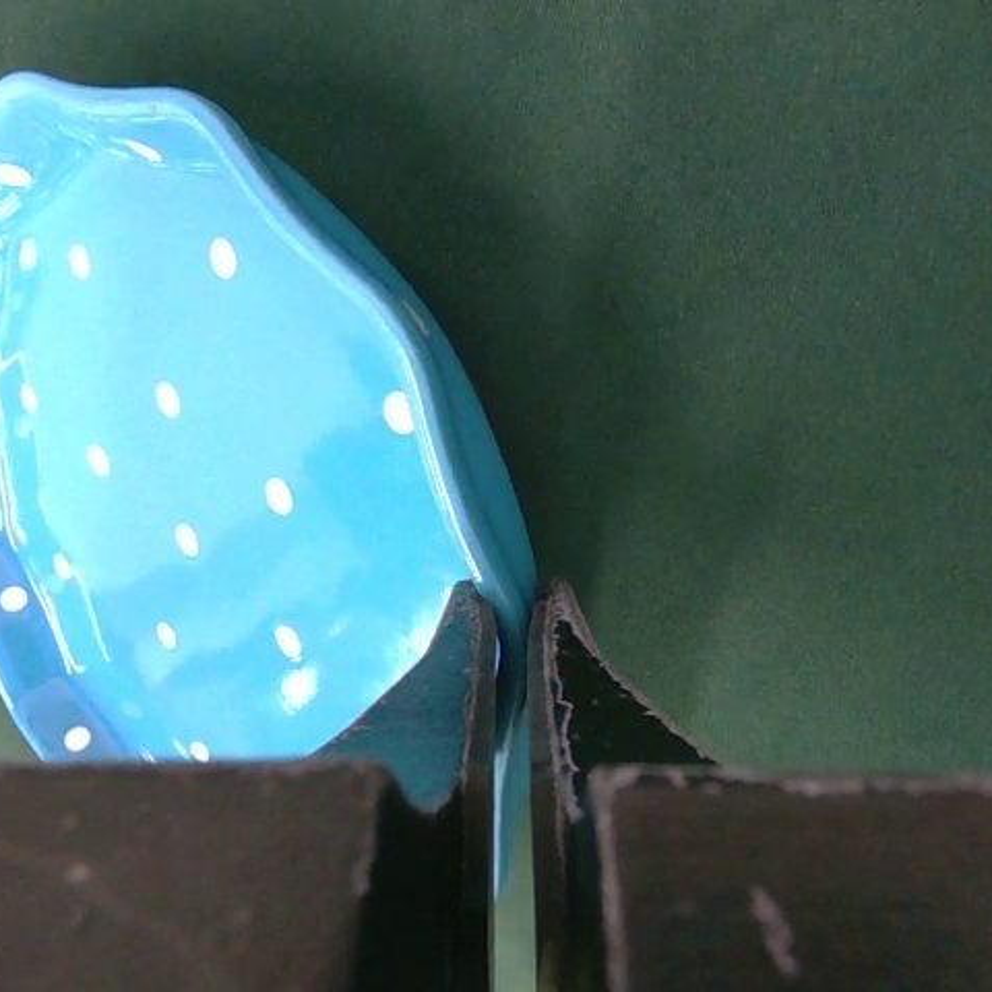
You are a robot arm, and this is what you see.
Question: Would a gripper nudging the cloth @ [906, 280] straight to the image's closest side edge push it right or left?
1: right
2: left
Answer: 1

Question: Facing the same way as the lens, would the plate @ [218, 486] be off to your right or left?
1: left
2: right
Answer: 1

